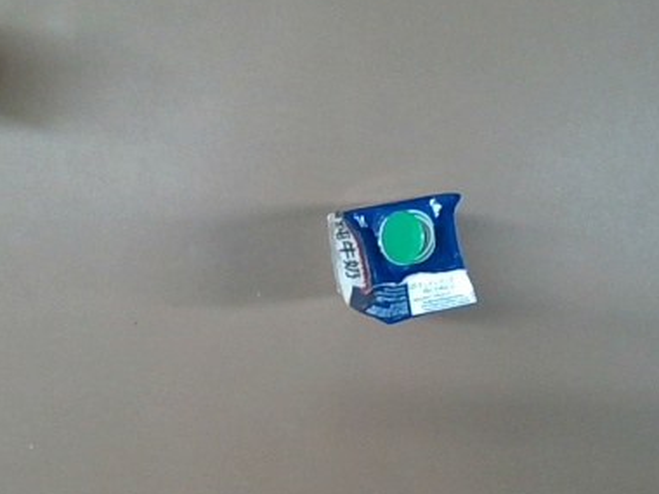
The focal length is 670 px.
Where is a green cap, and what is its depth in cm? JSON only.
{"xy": [404, 231], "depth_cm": 39.2}
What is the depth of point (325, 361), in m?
0.609
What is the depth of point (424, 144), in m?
0.580
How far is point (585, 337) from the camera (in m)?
0.603
